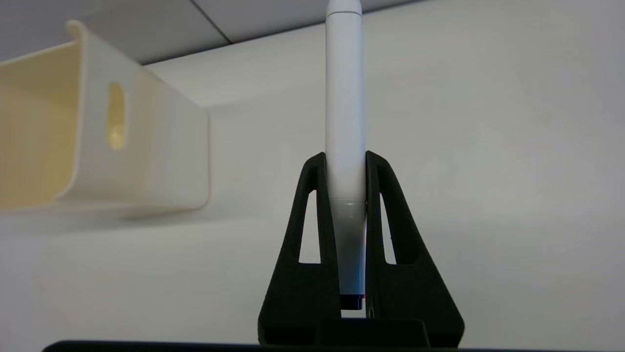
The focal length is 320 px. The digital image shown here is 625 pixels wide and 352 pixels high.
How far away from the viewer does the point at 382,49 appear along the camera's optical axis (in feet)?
0.917

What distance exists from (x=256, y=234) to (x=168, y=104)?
13.0 centimetres

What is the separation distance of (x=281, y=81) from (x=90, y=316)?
28.2 centimetres

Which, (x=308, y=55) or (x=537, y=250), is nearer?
(x=537, y=250)

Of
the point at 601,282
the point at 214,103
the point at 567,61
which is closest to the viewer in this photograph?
the point at 601,282

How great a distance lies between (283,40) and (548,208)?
0.263m

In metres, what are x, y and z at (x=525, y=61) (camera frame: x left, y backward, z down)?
(-0.168, -0.248, -0.092)

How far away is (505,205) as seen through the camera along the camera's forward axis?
9.00 inches

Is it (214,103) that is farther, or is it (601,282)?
(214,103)

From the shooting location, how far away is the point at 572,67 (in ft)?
0.783

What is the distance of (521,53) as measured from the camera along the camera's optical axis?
25.0cm

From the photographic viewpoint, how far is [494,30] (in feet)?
0.851

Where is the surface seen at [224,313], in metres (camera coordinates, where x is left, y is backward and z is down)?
(0.074, -0.261, 0.112)

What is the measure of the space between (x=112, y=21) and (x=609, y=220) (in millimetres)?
429

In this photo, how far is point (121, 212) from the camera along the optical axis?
0.307m

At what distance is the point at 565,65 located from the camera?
0.240 metres

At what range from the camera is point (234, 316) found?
0.259 metres

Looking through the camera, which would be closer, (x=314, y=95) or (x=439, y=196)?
(x=439, y=196)

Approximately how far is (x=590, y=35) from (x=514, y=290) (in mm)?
202

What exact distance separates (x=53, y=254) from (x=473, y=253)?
0.390m

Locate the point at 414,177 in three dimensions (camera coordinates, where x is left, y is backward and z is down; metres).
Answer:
(-0.080, -0.248, 0.000)

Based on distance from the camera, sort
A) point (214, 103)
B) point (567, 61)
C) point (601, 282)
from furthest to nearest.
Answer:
point (214, 103) → point (567, 61) → point (601, 282)

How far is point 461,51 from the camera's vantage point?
262 millimetres
